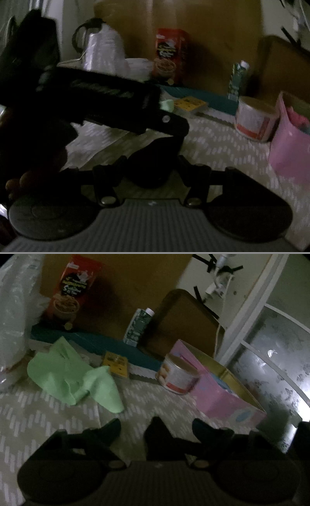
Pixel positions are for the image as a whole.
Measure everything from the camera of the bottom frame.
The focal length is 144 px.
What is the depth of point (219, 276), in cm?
40.9
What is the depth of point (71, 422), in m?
0.121
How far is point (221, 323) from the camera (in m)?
0.622
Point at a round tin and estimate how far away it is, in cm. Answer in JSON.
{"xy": [178, 376], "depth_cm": 27.3}
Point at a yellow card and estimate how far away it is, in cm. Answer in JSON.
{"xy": [116, 366], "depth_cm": 23.4}
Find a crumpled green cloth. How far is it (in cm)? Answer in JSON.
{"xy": [73, 378], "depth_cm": 15.3}
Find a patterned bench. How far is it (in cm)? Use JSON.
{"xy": [42, 418], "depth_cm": 10.1}
